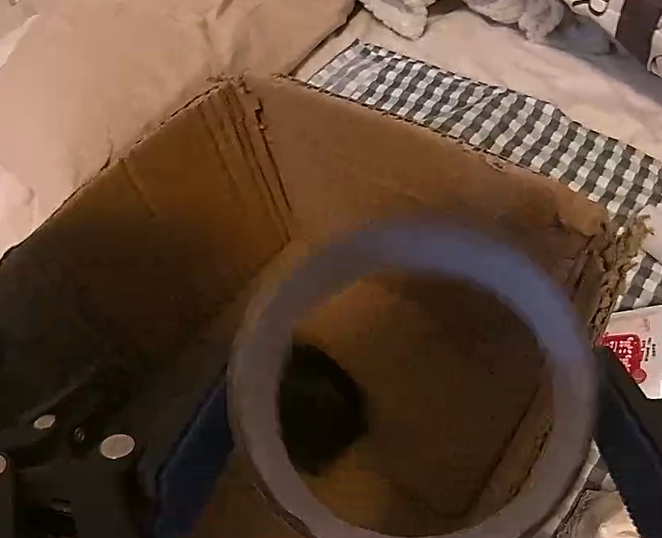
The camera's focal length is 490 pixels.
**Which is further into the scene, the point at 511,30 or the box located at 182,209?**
The point at 511,30

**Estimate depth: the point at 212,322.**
Around 33.3 cm

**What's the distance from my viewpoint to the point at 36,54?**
Around 41.4 cm

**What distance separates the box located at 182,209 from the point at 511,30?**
Around 45.8 cm

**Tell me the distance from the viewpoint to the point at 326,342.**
Around 31.2 cm

